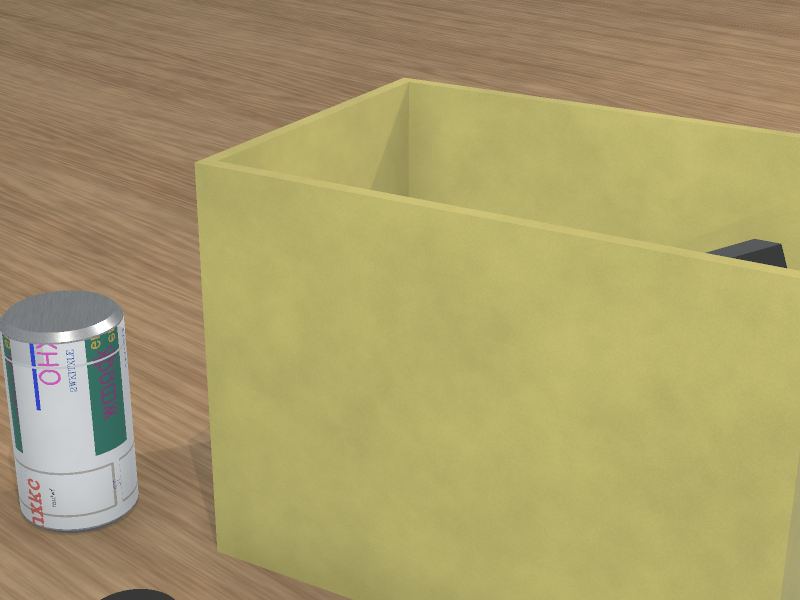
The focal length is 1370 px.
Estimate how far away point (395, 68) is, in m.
1.786
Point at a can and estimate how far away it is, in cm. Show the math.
Location: (70, 409)
Endpoints: (58, 291), (78, 532)
Size in pixels = sqrt((78 - 58)^2 + (532 - 291)^2) = 242 px
Physical size: about 13.4 cm
Distance = focal length * physical size / size in pixels = 1370 * 13.4 / 242 = 75.9 cm
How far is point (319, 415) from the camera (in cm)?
67.2
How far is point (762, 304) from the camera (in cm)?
53.4
